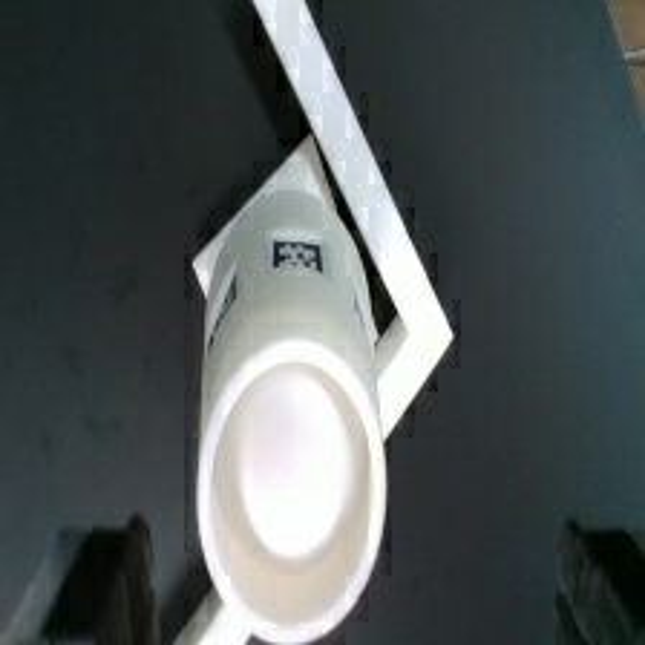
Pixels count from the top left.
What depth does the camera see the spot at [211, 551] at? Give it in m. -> It's about 0.150 metres away.
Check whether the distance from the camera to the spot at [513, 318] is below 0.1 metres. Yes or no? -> No
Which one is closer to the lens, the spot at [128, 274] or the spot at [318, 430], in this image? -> Should be the spot at [318, 430].
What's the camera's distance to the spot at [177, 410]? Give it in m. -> Estimated at 0.302 metres.
